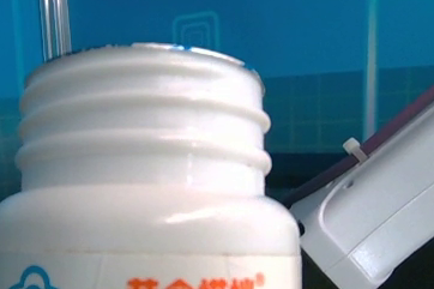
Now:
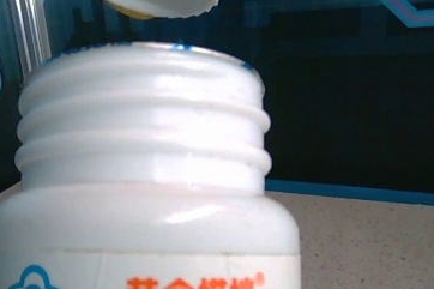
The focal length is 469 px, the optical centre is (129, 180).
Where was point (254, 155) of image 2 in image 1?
on the gripper
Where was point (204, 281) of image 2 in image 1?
moved
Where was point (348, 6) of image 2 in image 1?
hidden
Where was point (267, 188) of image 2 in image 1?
out of view
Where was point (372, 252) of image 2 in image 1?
out of view
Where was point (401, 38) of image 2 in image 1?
hidden
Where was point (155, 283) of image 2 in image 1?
moved
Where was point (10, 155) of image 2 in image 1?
out of view
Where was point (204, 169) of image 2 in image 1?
moved
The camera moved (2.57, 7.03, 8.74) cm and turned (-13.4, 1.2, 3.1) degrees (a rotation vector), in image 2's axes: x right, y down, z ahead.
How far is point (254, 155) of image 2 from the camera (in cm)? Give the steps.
Same point in image 1: it moves with the camera, so can't triangulate
Depth by eye ≈ 5.9 cm
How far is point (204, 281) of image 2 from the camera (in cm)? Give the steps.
Same point in image 1: it moved, so can't triangulate
Depth by eye ≈ 4.8 cm
